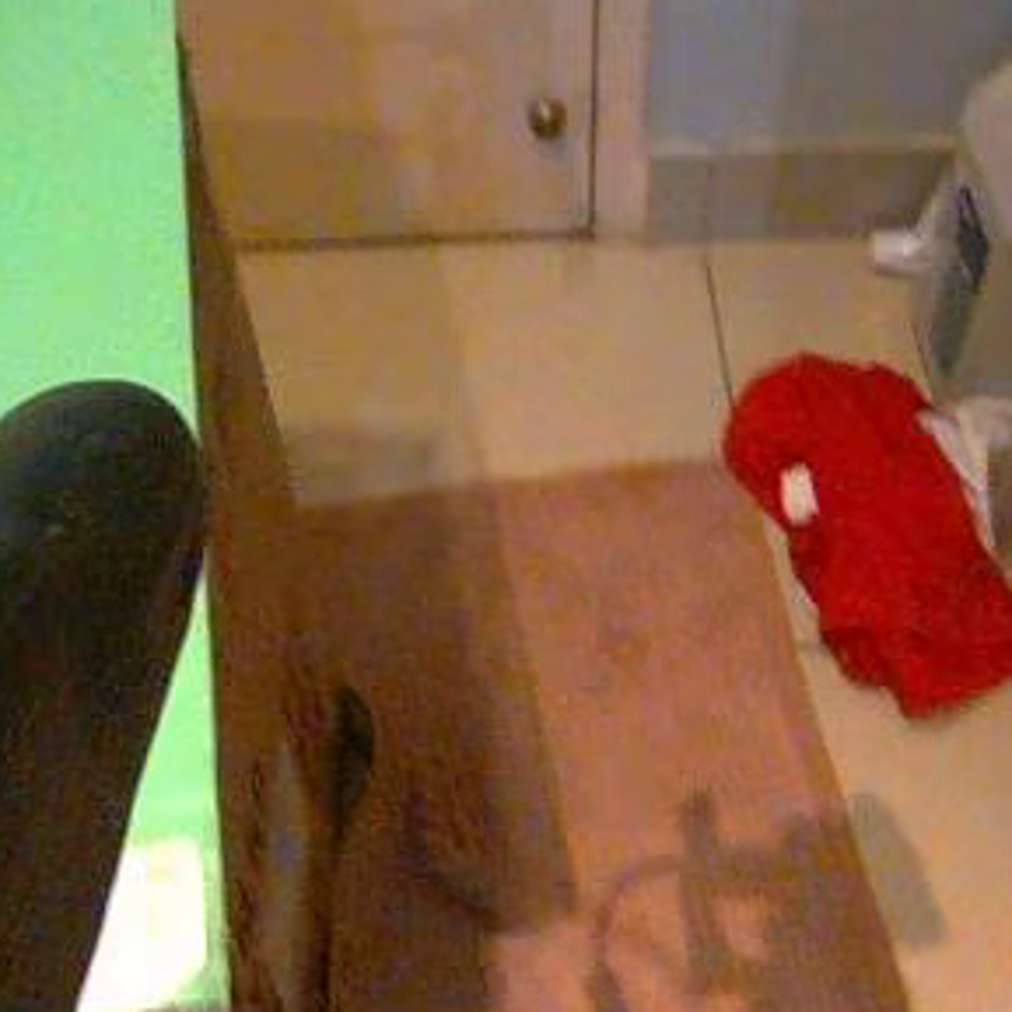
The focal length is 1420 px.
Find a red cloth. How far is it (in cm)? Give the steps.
Location: (926, 621)
Endpoints: (789, 364), (971, 692)
Apparent span = √((971 - 789)² + (692 - 364)²) = 375 px
True span ≈ 25.7 cm
Depth = focal length · true span / apparent span = 1420 · 25.7 / 375 = 97.3 cm
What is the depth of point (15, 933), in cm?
7.1
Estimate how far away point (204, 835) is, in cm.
26.6
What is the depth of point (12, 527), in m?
0.077
